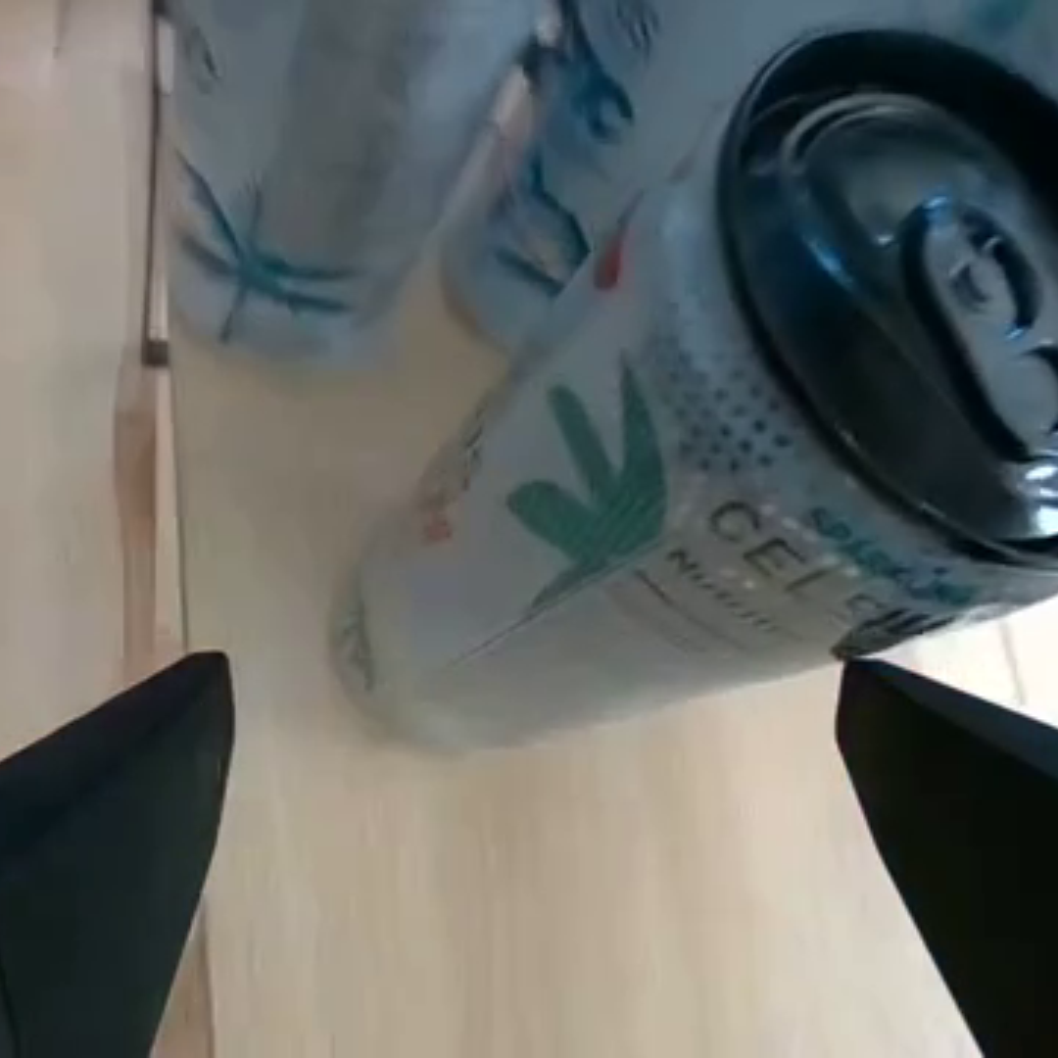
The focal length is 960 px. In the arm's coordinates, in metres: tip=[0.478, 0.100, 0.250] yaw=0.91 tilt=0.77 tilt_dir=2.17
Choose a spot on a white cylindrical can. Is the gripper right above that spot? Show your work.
White cylindrical can: at (777, 442)
Spot straight below the gripper: (375, 783)
Error right in the picture ≈ 0.010 m
Error up in the picture ≈ 0.018 m
Picture right, in the arm's axes = (cos(yaw), sin(yaw)) = (cos(0.91), sin(0.91)) = (0.614, 0.790)
Picture up, in the arm's axes = (-sin(yaw), cos(yaw)) = (-0.790, 0.614)
Move = error right × picture right + error up × picture up = 0.010 × (0.614, 0.790) + 0.018 × (-0.790, 0.614) = (-0.008, 0.019) m
Goal = tip + move = (0.478, 0.100) + (-0.008, 0.019) = (0.470, 0.119) m
Length of the move = √((-0.008)² + 0.019²) = 0.021 m
Lined up (within 0.02 m)? 0.021 ≥ 0.02, so no
